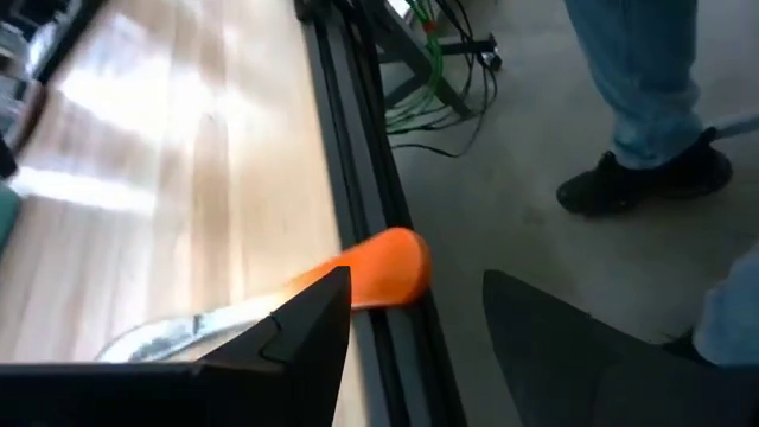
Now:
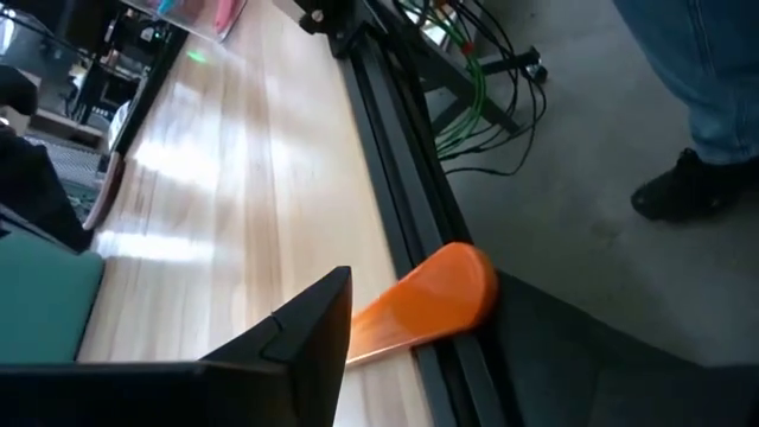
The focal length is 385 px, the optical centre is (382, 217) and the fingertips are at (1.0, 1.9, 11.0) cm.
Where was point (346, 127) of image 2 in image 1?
[304, 93]
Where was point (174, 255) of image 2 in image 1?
[110, 201]
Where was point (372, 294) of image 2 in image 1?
[317, 258]
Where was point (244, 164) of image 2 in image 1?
[195, 115]
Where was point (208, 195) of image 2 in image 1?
[151, 141]
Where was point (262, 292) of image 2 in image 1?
[208, 245]
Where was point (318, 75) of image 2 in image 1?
[279, 32]
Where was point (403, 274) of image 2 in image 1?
[348, 246]
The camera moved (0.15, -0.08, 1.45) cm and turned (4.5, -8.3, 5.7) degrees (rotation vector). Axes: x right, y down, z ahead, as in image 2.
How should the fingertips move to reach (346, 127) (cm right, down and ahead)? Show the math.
Match in image 1: (304, 93)
Lens distortion: small
With the camera's turn undone = (304, 93) rotated by (-4.5, 8.3, -5.7) degrees = (352, 133)
Disparity in x = 352 − 346 = 6 px, too small to triangulate
Depth ≈ 17.4 cm
Right of the camera = (x − centre x) × depth ÷ focal length = (346 − 382) × 17.4 ÷ 385 = -1.6 cm
Down from the camera = (y − centre y) × depth ÷ focal length = (127 − 217) × 17.4 ÷ 385 = -4.1 cm
From the fingertips = (right, down, depth) − fingertips = (-1.6, -4.1, 17.4) − (1.0, 1.9, 11.0) = (-2.6, -6.0, 6.4) cm
If I closed now, would that point be between the fingertips? no
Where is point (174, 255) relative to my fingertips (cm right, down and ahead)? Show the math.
Match in image 1: (110, 201)
Lens distortion: small, but the shift is too small to rely on once the turn is undone
Depth ≈ 30.5 cm
Right of the camera ≈ -16.6 cm
Down from the camera ≈ 3.1 cm
From the fingertips = (right, down, depth) − fingertips = (-16.6, 3.1, 30.5) − (1.0, 1.9, 11.0) = (-17.6, 1.2, 19.5) cm
If I closed now, would that point be between the fingertips? no
